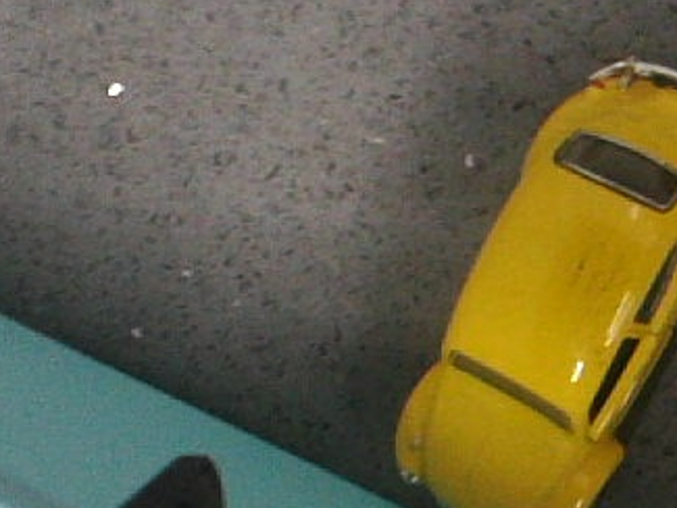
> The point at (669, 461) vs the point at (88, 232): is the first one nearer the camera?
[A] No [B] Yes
[B]
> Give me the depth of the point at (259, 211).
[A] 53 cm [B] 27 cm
[B]
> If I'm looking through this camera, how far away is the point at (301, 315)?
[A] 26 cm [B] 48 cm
[A]
